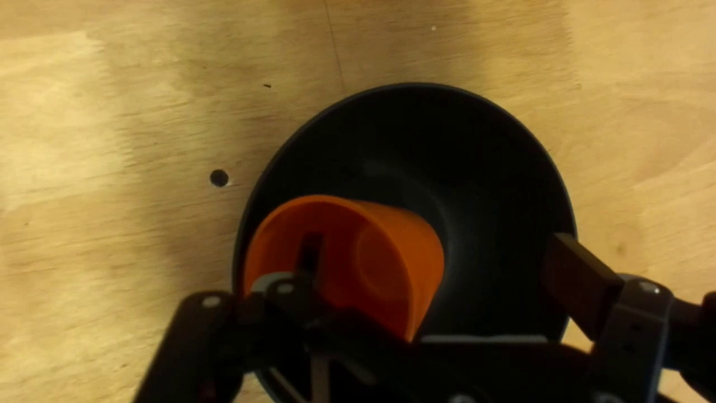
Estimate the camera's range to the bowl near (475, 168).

I'd estimate 23.5 cm.

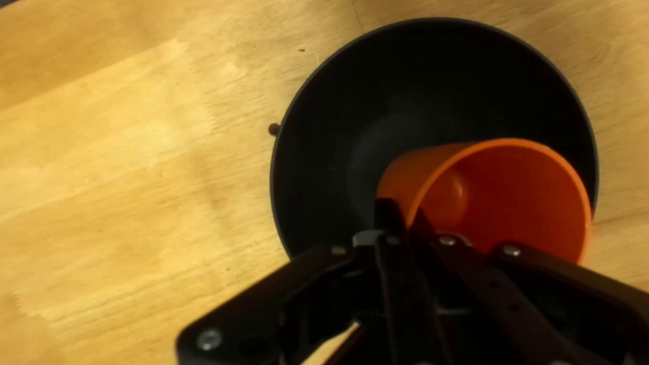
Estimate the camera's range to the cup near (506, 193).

I'd estimate 20.4 cm.

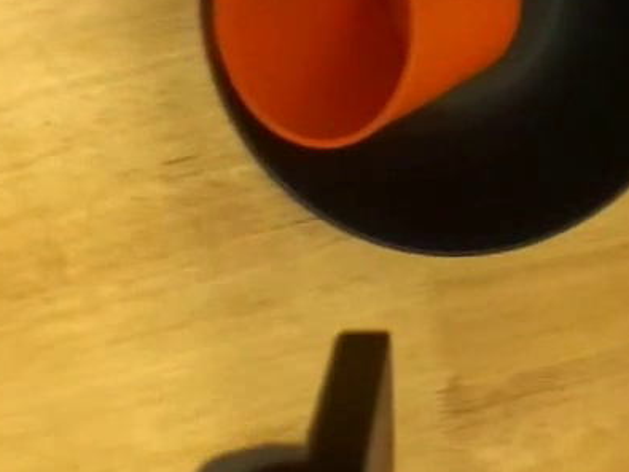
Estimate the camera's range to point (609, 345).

I'd estimate 49.3 cm.

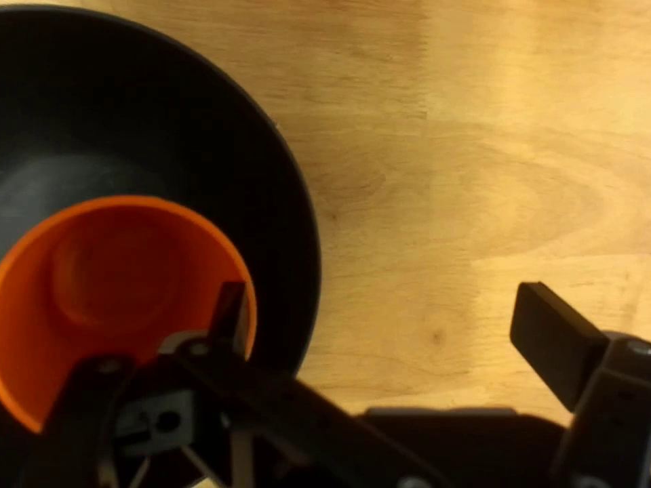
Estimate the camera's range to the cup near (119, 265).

I'd estimate 22.0 cm.

